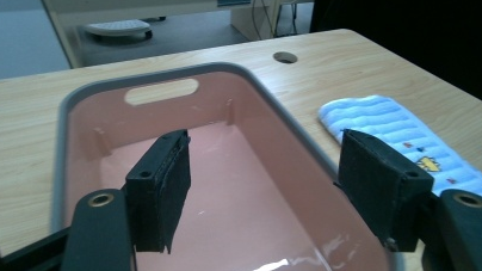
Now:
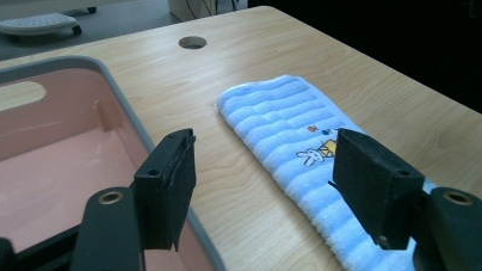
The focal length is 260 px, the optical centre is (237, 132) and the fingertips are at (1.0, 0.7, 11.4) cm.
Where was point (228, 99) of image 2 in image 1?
[331, 110]
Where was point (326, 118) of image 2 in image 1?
[419, 137]
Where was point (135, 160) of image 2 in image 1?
[261, 152]
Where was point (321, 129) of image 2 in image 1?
[416, 146]
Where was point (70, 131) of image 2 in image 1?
[198, 122]
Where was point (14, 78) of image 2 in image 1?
[184, 75]
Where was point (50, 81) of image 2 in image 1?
[204, 80]
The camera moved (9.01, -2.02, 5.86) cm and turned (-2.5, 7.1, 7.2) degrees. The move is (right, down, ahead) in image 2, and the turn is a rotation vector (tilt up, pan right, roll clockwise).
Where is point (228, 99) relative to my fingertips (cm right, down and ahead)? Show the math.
Match in image 1: (331, 110)
Lens distortion: small
With the camera's turn undone = (331, 110) rotated by (2.5, -7.1, -7.2) degrees = (292, 90)
Parallax in x = 292 − 228 = 64 px
Pixels from centre = 292 − 237 = 55 px
Depth = (focal length × move right − pixels from centre × move ahead) / parallax = (260 × 9.01 − 55 × 5.86) / 64 = (2342.6 − 322.3) / 64 = 2020.3 / 64 = 31.6 cm
Right of the camera = (x − centre x) × depth / focal length = (228 − 237) × 31.6 / 260 = -1.1 cm
Down from the camera = (y − centre y) × depth / focal length = (99 − 132) × 31.6 / 260 = -4.0 cm
Offset = (right, down, depth) − fingertips = (-1.1, -4.0, 31.6) − (1.0, 0.7, 11.4) = (-2.1, -4.7, 20.2) cm
Is that point where the fingertips would close? no
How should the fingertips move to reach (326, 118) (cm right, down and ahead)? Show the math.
Match in image 1: (419, 137)
Lens distortion: small
With the camera's turn undone = (419, 137) rotated by (2.5, -7.1, -7.2) degrees = (374, 106)
Parallax in x = 374 − 326 = 48 px
Pixels from centre = 374 − 237 = 137 px
Depth = (focal length × move right − pixels from centre × move ahead) / parallax = (260 × 9.01 − 137 × 5.86) / 48 = (2342.6 − 802.82) / 48 = 1539.78 / 48 = 32.1 cm
Right of the camera = (x − centre x) × depth / focal length = (326 − 237) × 32.1 / 260 = 11.0 cm
Down from the camera = (y − centre y) × depth / focal length = (118 − 132) × 32.1 / 260 = -1.7 cm
Offset = (right, down, depth) − fingertips = (11.0, -1.7, 32.1) − (1.0, 0.7, 11.4) = (10.0, -2.4, 20.7) cm
Is that point where the fingertips would close? no
